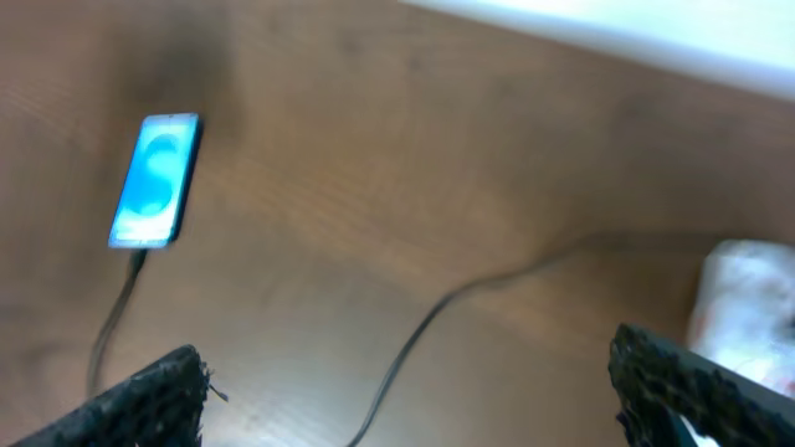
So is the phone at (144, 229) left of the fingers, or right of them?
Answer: left
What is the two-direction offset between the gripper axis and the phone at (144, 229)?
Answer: Left 272 millimetres, then down 116 millimetres.
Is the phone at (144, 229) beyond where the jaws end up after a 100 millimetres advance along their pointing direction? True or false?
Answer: True.
